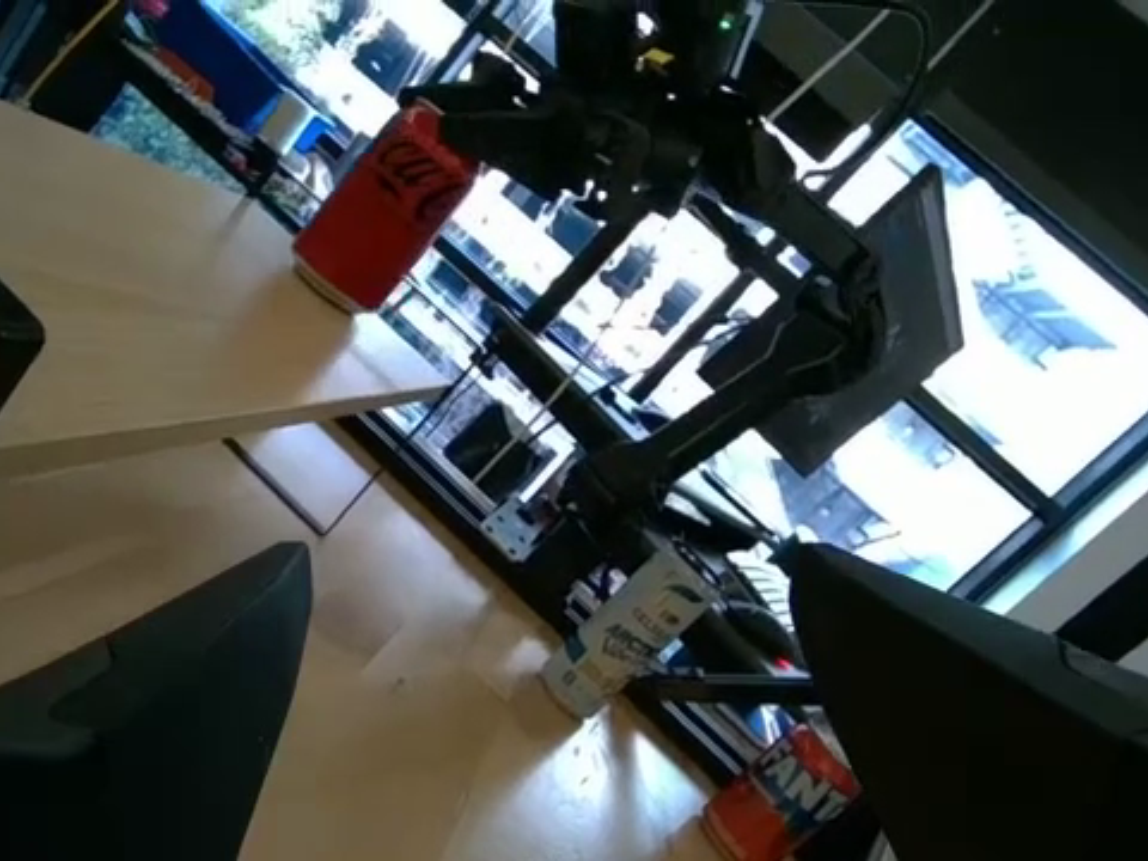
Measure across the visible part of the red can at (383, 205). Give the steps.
Actual size ~ 6.0 cm
Endpoints: (348, 177), (430, 243)
Size in pixels = sqrt((430 - 348)**2 + (243 - 177)**2) = 105 px
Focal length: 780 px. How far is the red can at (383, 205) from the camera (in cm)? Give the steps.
Depth = focal length * actual size / size in pixels = 780 * 6.0 / 105 = 44.6 cm
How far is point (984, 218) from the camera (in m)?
3.232
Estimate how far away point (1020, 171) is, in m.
3.075
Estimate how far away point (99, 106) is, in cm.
223.0
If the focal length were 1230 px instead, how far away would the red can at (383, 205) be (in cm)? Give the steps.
Depth = focal length * actual size / size in pixels = 1230 * 6.0 / 105 = 70.3 cm
